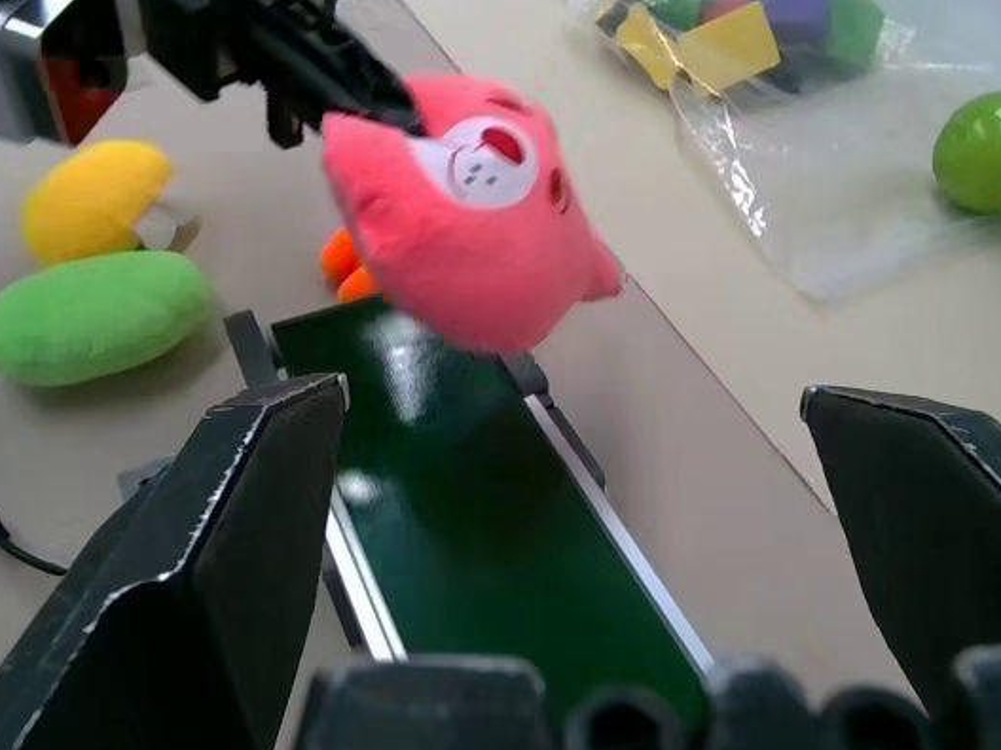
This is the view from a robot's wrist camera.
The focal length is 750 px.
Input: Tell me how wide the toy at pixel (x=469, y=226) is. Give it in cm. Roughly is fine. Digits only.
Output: 7
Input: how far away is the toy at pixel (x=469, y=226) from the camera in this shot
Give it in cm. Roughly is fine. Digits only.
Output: 22
